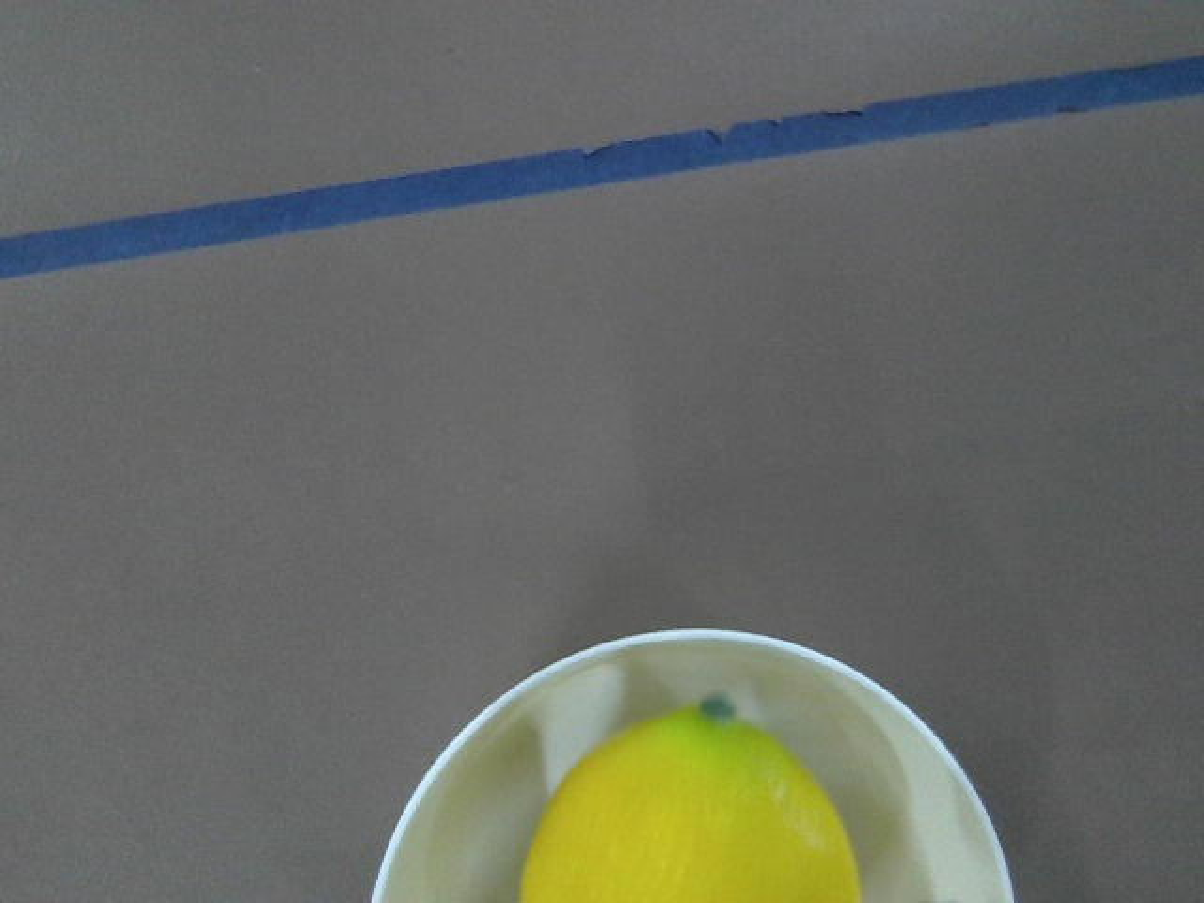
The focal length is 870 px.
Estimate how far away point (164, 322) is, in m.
0.208
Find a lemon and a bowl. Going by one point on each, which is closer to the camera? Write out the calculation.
Lemon: at (691, 807), depth: about 16.3 cm
Bowl: at (926, 845), depth: about 18.4 cm
Compare the depths: 16.3 < 18.4
Closer to the camera: lemon
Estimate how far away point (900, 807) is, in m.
0.185
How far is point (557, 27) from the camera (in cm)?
21.3
